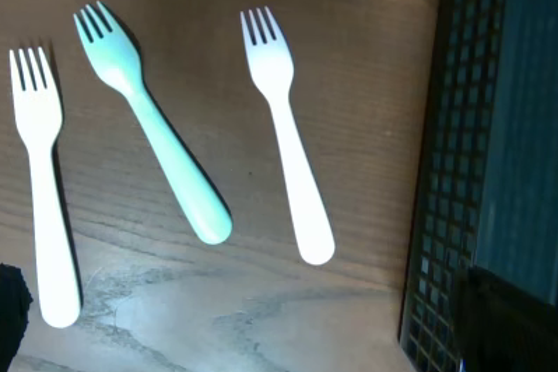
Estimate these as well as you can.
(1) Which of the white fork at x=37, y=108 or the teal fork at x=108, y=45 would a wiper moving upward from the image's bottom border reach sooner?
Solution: The white fork
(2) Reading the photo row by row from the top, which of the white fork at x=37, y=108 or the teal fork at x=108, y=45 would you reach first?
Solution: The teal fork
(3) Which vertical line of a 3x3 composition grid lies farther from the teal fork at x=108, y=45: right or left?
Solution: Right
